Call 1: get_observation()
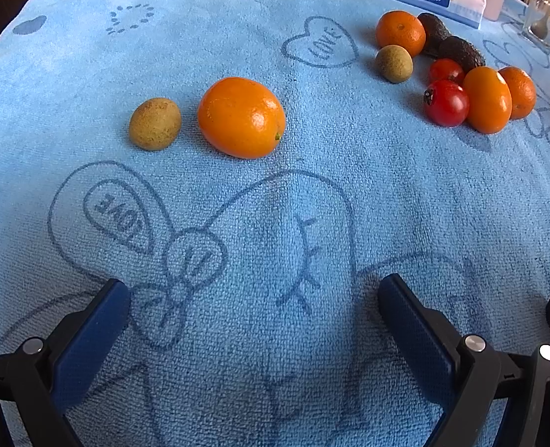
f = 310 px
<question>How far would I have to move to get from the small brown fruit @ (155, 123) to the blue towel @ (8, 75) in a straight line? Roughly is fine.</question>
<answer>153 millimeters.</answer>
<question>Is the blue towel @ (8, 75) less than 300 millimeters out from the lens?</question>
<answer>Yes.</answer>
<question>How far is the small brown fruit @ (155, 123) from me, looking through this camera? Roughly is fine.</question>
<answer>132 millimeters.</answer>
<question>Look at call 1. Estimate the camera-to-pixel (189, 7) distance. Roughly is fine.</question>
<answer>229 millimeters.</answer>
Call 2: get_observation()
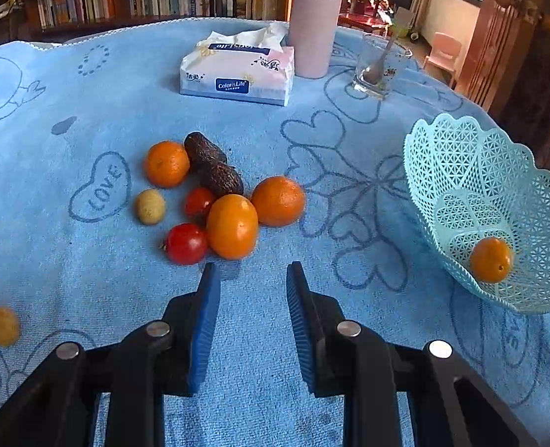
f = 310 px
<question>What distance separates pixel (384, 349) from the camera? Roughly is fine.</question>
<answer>70 millimeters.</answer>
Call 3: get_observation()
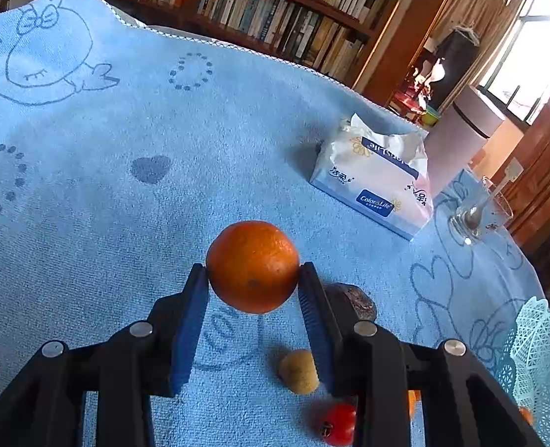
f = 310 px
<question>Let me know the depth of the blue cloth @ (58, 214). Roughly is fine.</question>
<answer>162 millimeters.</answer>
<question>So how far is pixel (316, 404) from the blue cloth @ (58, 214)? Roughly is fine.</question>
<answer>204 millimeters.</answer>
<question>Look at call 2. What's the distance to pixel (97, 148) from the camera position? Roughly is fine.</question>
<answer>257 millimeters.</answer>
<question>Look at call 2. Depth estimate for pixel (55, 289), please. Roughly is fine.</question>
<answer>174 millimeters.</answer>
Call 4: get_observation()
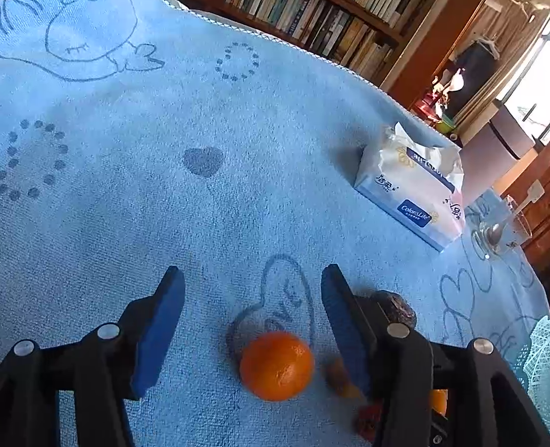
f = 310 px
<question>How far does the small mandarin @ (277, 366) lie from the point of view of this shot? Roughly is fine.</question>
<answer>133 millimeters.</answer>
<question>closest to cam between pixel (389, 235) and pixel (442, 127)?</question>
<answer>Pixel (389, 235).</answer>
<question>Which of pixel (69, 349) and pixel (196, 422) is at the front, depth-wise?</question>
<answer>Pixel (69, 349).</answer>
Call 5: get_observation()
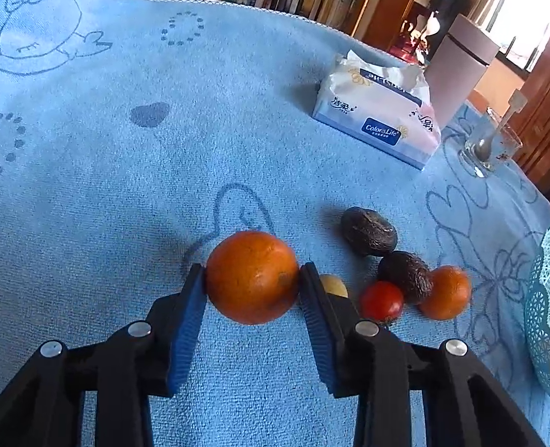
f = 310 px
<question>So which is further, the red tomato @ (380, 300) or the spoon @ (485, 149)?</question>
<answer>The spoon.</answer>
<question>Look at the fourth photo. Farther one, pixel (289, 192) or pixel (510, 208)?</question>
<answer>Pixel (510, 208).</answer>
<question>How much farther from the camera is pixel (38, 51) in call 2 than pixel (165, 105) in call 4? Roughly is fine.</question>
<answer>100 millimeters.</answer>
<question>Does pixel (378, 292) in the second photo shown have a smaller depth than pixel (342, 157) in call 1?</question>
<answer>No.</answer>
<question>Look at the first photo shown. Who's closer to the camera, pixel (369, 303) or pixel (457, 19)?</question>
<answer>Pixel (369, 303).</answer>
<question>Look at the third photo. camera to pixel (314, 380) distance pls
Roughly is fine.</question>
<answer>159 millimeters.</answer>
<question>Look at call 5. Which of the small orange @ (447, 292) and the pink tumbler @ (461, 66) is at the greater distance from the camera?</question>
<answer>The pink tumbler.</answer>
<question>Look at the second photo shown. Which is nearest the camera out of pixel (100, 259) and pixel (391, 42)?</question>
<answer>Pixel (100, 259).</answer>
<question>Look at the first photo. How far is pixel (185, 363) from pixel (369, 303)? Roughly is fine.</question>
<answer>69 millimeters.</answer>
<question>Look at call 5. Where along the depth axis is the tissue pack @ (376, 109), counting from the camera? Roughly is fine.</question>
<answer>250 millimeters.</answer>
